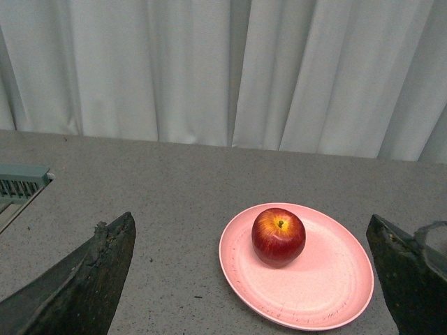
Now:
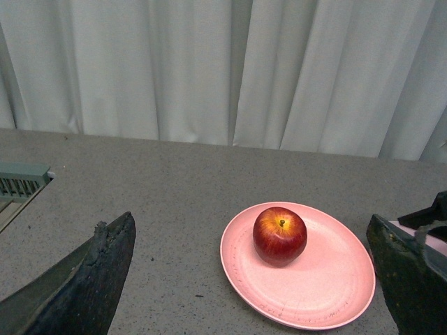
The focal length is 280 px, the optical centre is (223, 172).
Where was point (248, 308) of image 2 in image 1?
[247, 309]
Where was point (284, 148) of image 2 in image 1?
[283, 149]
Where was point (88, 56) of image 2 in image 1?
[87, 58]
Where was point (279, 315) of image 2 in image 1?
[278, 316]
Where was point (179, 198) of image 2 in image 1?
[178, 199]
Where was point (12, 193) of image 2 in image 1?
[11, 195]
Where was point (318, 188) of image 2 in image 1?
[317, 189]
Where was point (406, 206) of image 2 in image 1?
[404, 207]
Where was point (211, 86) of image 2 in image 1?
[210, 88]
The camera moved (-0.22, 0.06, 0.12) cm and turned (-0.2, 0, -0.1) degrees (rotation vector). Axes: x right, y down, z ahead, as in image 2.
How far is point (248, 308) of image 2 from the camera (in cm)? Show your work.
Same point in image 1: (247, 309)
Lens distortion: small
Corrected for the turn = (247, 309) rotated by (0.2, 0, 0.1) degrees = (247, 308)
Shift in x = 247 - 248 = -1 px, too small to triangulate
Estimated depth: about 37.1 cm
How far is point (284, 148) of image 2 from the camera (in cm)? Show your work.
Same point in image 1: (283, 149)
Lens distortion: small
Corrected for the turn = (283, 149) rotated by (0.2, 0, 0.1) degrees = (283, 148)
Shift in x = 283 - 284 = -1 px, too small to triangulate
Estimated depth: about 73.8 cm
